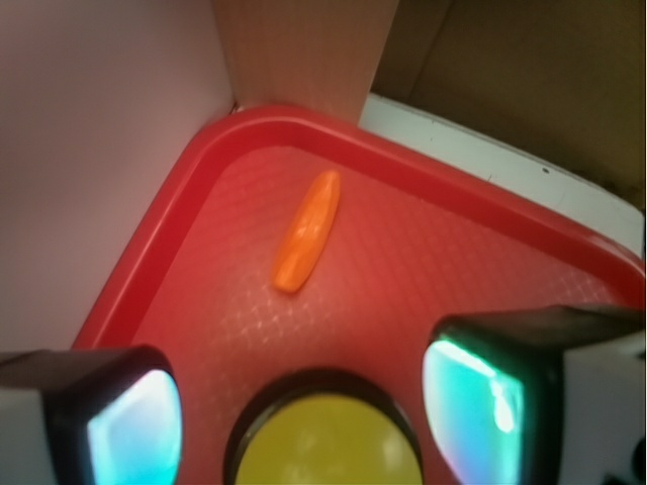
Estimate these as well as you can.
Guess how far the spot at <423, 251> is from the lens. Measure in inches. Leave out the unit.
7.2
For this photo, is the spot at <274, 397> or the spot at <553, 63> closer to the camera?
spot at <274, 397>
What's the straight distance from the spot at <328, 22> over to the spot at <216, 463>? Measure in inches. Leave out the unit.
8.0
